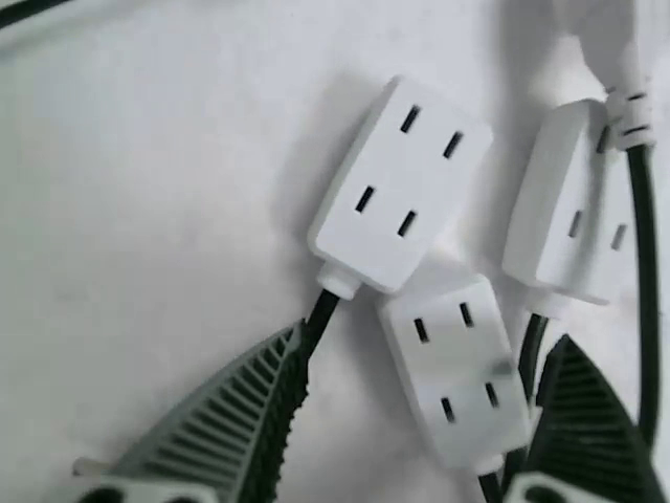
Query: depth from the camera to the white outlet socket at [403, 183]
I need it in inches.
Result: 4.4 in.
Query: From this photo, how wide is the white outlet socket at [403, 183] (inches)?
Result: 1.1 in.
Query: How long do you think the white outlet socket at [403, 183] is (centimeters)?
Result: 5.2 cm.
